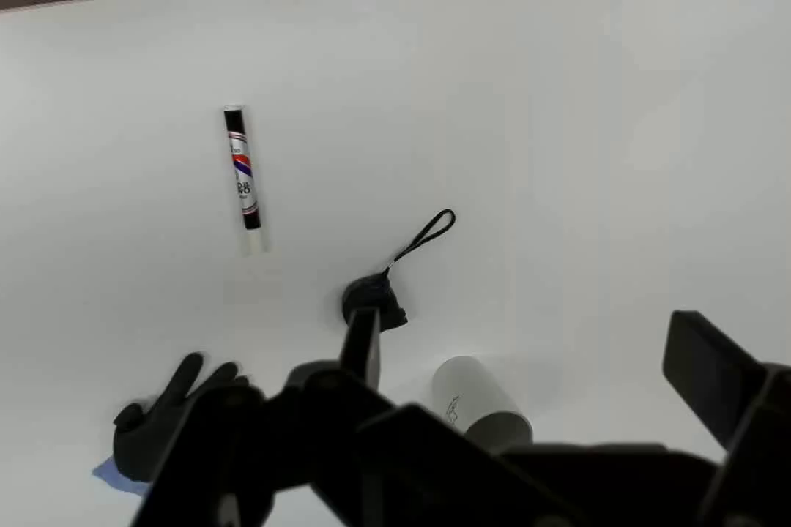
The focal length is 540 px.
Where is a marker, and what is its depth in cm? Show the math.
Pixel: (232, 110)
Endpoints: (232, 106), (257, 252)
Size in the image = √((257 - 232)² + (252 - 106)²) = 148 px
Real size ≈ 14.5 cm
Depth = focal length × real size / size in the image = 540 × 14.5 / 148 = 52.9 cm
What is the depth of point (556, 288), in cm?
66.5
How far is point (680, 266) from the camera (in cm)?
70.2
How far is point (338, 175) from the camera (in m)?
0.550
